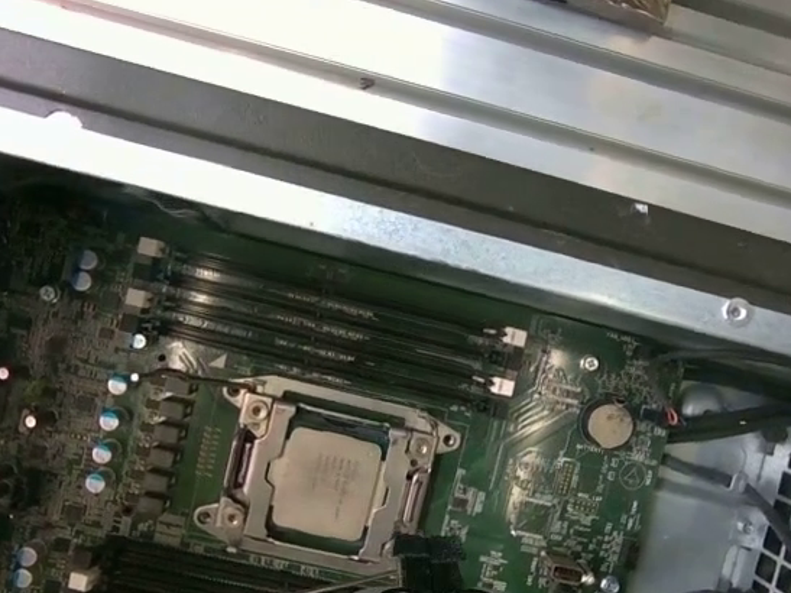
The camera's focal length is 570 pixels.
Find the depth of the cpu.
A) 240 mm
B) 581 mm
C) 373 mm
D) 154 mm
A
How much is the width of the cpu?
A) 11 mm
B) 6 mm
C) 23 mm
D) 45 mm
D
